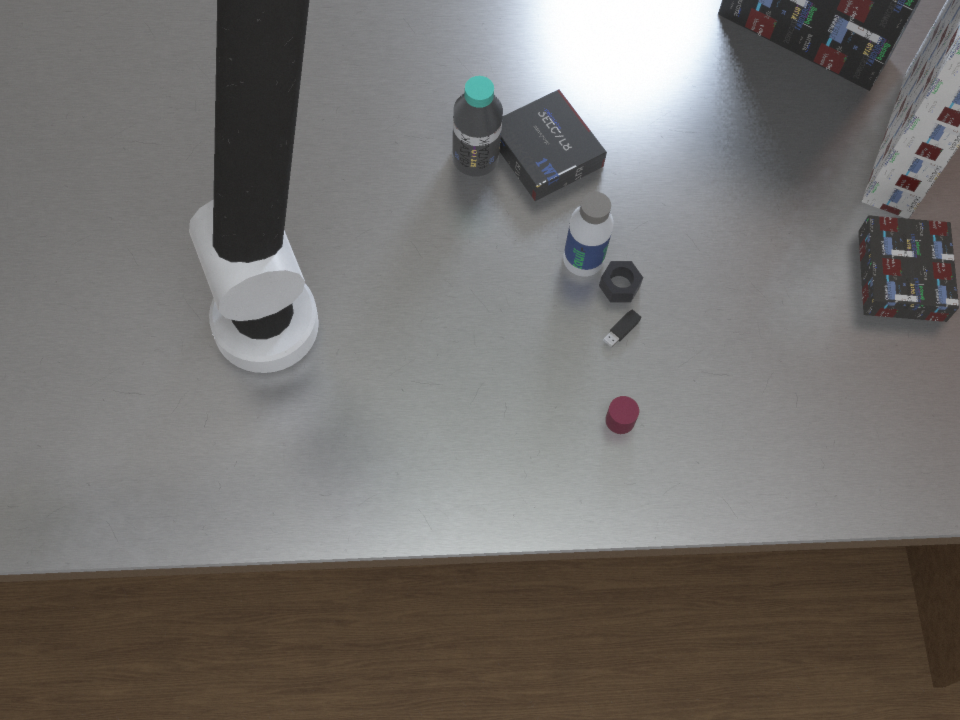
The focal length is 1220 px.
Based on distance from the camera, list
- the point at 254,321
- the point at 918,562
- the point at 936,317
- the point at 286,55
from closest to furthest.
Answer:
the point at 286,55 → the point at 254,321 → the point at 936,317 → the point at 918,562

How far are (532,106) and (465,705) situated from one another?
108.0cm

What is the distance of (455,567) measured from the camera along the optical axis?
2.104m

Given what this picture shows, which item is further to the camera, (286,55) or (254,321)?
(254,321)

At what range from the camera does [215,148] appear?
3.167 feet

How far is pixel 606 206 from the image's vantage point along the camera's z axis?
1.205 metres

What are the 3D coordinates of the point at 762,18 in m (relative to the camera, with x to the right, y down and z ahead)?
(0.327, -0.395, 1.411)

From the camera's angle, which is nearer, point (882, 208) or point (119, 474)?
point (119, 474)

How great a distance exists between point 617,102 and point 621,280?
0.229 m

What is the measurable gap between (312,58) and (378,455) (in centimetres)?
49.0

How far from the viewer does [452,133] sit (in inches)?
53.73

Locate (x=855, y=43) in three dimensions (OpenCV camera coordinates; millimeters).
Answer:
(419, -353, 1363)

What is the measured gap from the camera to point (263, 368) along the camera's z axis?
122.3 cm

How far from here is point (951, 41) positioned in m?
1.146

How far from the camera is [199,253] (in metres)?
1.113

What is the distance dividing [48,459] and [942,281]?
923 mm

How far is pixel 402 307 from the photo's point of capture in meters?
1.274
